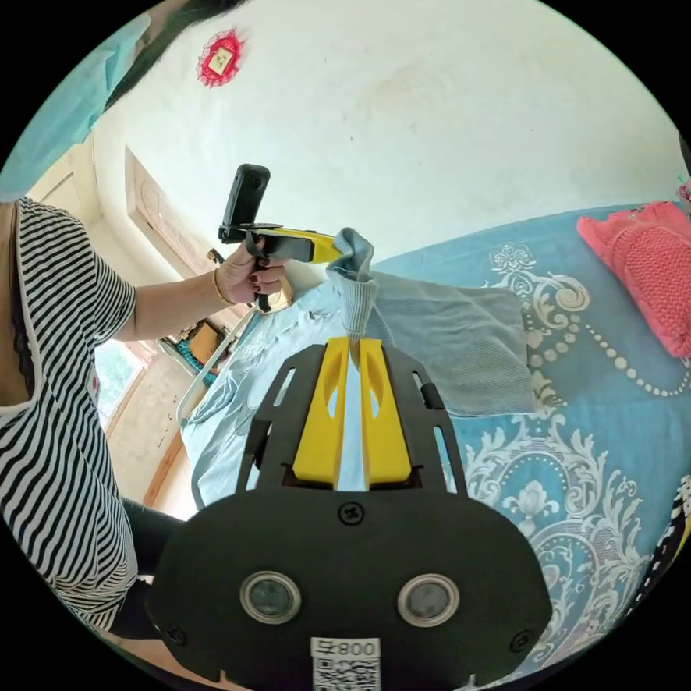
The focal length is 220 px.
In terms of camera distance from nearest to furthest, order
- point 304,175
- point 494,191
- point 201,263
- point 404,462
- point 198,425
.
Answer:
point 404,462 → point 494,191 → point 304,175 → point 198,425 → point 201,263

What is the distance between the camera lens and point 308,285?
122.5 centimetres

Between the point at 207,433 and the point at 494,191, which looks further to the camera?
the point at 207,433

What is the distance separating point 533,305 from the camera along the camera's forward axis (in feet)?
1.11

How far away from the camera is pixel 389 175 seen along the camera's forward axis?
598 millimetres

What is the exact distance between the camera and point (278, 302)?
1335mm

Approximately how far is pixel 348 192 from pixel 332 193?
6.6cm

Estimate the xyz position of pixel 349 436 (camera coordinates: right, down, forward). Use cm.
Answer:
(0.6, 17.5, 40.2)

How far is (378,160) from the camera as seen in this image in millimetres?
567

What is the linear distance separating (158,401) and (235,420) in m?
3.05

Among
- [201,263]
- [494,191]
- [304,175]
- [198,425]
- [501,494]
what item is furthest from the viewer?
[201,263]

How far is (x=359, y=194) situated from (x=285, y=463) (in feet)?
2.84

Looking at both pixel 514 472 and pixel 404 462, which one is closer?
pixel 404 462

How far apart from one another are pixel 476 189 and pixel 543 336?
1.751 ft

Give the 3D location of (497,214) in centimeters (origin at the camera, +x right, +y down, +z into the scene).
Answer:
(50.2, -43.7, 53.8)

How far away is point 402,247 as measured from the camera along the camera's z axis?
792 millimetres

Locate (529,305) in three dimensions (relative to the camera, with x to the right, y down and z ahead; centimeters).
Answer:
(37.4, -8.2, 34.6)

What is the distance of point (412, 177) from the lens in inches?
22.55

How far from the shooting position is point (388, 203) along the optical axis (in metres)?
0.68

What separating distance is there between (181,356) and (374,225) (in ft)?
9.43

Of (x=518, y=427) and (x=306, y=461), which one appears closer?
(x=306, y=461)

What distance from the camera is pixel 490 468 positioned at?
233 mm

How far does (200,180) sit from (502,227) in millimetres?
1527
